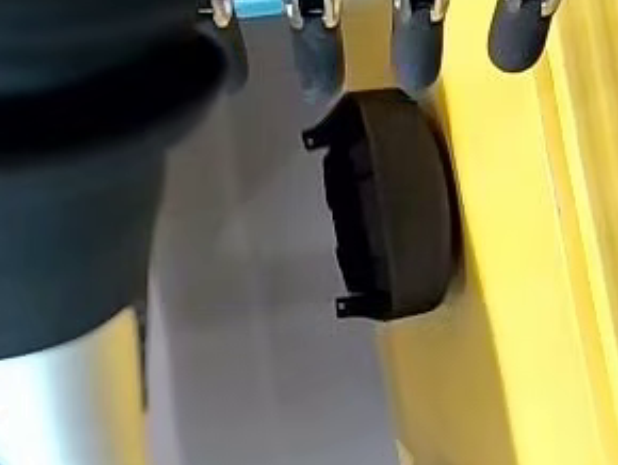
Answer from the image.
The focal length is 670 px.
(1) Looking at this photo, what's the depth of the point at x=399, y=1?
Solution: That's 17 centimeters.
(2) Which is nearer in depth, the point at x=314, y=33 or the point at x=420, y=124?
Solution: The point at x=314, y=33, by the look of it.
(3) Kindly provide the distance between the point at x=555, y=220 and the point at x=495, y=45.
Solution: 11 centimeters or so.
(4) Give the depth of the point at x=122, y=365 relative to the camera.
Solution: The camera is 8 centimeters from the point at x=122, y=365.
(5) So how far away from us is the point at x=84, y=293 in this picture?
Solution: Looks like 7 centimeters.
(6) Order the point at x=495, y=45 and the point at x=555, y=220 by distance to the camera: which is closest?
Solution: Should be the point at x=495, y=45.
